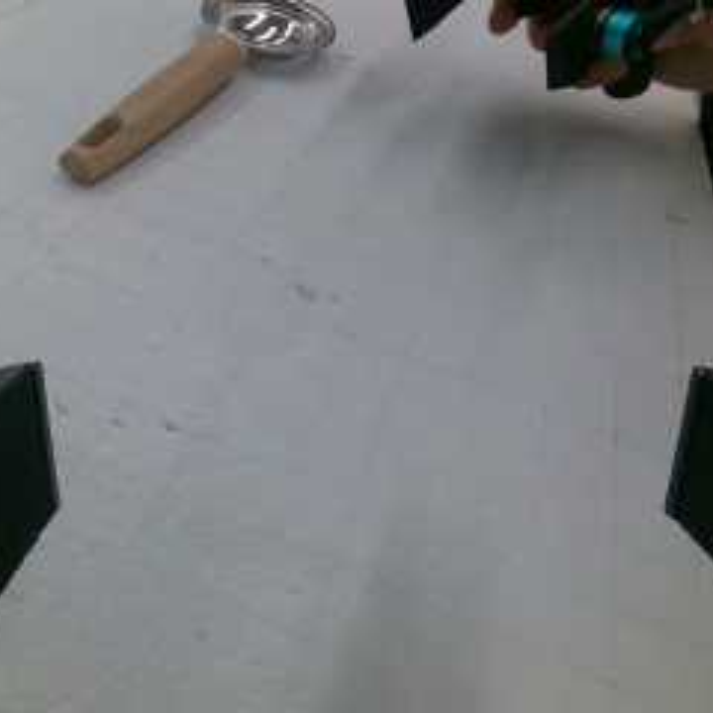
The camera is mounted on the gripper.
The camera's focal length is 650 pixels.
* **width of the pale wooden handle in scene:** 22 mm
* **the pale wooden handle distance from viewpoint:** 284 mm
